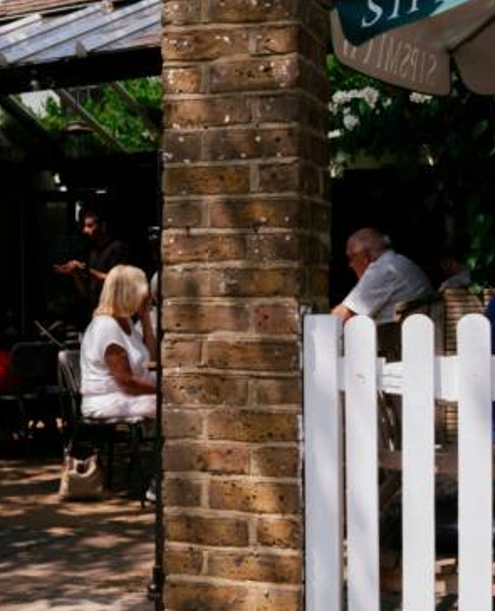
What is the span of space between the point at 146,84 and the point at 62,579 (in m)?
9.90

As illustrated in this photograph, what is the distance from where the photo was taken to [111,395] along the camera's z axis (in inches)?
268

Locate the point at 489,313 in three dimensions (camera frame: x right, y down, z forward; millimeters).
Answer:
(840, 23, 4196)

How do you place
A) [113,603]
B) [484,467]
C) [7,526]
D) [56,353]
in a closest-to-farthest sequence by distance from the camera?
1. [484,467]
2. [113,603]
3. [7,526]
4. [56,353]

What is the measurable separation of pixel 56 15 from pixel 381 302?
4971mm

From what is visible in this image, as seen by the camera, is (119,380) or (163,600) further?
(119,380)

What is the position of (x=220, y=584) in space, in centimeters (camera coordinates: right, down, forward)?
(-8, 82, 347)

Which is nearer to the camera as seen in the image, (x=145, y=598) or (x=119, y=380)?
(x=145, y=598)

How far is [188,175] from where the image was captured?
138 inches

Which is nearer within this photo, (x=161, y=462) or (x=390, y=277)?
(x=161, y=462)

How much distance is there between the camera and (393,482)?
4.49 m

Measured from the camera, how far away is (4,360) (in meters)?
9.10

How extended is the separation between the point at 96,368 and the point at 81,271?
13.5 ft

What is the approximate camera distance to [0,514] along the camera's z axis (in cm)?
681

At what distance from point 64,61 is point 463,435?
5.93m

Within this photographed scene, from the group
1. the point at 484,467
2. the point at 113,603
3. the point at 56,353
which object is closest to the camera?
the point at 484,467

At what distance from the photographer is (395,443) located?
4.81 meters

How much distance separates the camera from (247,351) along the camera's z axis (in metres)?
3.42

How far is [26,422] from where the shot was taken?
950cm

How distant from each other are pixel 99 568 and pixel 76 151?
8552 mm

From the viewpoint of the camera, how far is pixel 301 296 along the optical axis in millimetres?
3401

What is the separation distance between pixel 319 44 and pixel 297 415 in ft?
3.78

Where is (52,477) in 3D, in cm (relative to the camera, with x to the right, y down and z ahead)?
(-139, 122, 824)
